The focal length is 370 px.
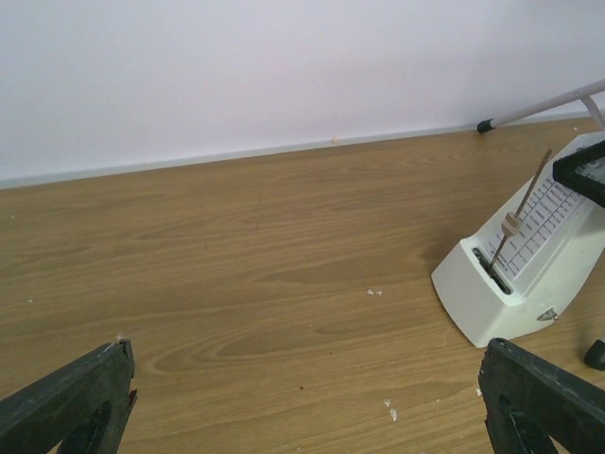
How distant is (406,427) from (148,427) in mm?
219

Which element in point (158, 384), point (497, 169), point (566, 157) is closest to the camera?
point (566, 157)

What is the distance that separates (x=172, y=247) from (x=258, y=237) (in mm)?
101

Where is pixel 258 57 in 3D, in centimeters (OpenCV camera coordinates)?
(-5.4, -22.0, 46.8)

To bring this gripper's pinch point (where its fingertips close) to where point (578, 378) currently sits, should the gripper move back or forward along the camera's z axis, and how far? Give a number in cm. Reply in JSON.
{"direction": "back", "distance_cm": 2.6}

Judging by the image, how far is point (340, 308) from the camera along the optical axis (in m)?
0.389

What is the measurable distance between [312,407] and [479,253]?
20.8 centimetres

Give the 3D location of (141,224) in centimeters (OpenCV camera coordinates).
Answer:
(-19.7, -0.8, 45.7)

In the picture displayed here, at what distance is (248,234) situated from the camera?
453mm

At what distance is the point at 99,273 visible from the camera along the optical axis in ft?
1.339

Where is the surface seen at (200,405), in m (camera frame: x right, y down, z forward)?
(-0.088, 0.152, 0.322)

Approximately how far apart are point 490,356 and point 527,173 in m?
0.551

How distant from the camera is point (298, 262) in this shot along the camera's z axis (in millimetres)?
427

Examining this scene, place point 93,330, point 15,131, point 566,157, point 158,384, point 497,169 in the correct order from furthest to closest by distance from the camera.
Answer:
1. point 497,169
2. point 15,131
3. point 93,330
4. point 158,384
5. point 566,157

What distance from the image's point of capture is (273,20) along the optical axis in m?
0.440

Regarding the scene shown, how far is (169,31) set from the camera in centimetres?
42.2

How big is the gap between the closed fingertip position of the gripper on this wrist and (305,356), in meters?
0.273

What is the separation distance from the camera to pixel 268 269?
0.420 m

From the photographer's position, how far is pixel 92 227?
17.80 inches

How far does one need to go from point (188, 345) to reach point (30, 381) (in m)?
0.140

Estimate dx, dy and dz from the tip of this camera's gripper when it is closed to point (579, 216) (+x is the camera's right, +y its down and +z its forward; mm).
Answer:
(200, -45, 169)

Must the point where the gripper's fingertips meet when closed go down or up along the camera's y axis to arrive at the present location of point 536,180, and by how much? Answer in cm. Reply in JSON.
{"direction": "up", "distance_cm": 7.4}

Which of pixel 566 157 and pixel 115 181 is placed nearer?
pixel 566 157

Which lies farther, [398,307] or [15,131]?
[15,131]

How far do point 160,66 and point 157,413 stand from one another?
0.384m

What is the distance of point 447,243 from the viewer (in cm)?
45.2

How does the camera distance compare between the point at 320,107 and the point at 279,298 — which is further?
the point at 320,107
